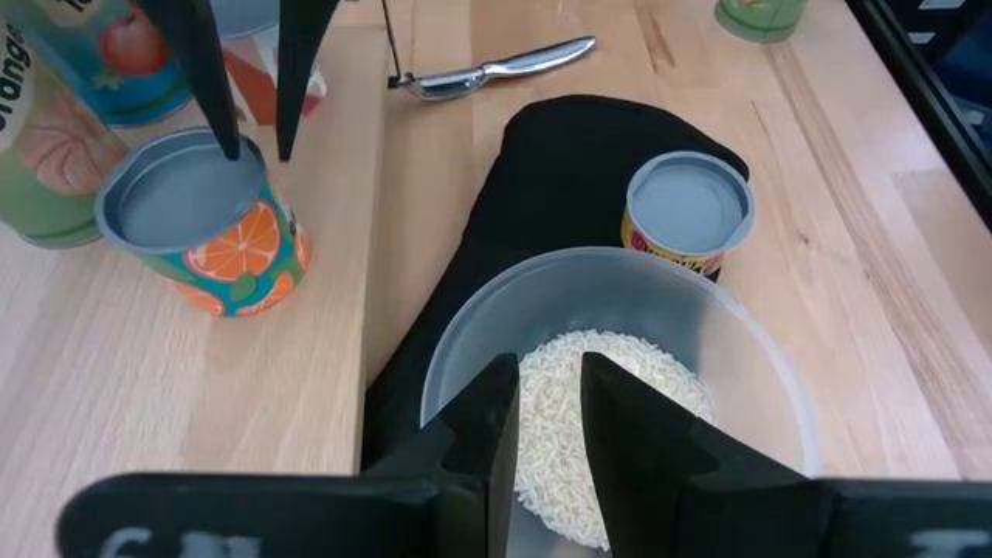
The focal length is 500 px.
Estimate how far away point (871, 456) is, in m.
0.252
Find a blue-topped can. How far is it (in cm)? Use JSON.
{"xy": [95, 37], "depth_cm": 24.8}
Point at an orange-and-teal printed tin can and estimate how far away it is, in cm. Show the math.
Location: (194, 214)
Edges: (167, 276), (261, 157)
Size in pixels = sqrt((261 - 167)^2 + (276 - 157)^2) = 152 px
Physical size: about 6.1 cm
Distance = focal length * physical size / size in pixels = 500 * 6.1 / 152 = 20.1 cm
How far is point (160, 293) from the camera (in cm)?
24.1
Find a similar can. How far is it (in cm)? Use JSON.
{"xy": [64, 152], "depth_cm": 22.3}
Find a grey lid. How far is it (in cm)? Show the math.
Location: (690, 199)
Edges: (628, 203), (752, 203)
Size in pixels = 752 - 628 = 124 px
Physical size: about 6.4 cm
Distance = focal length * physical size / size in pixels = 500 * 6.4 / 124 = 25.8 cm
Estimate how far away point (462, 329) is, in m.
0.218
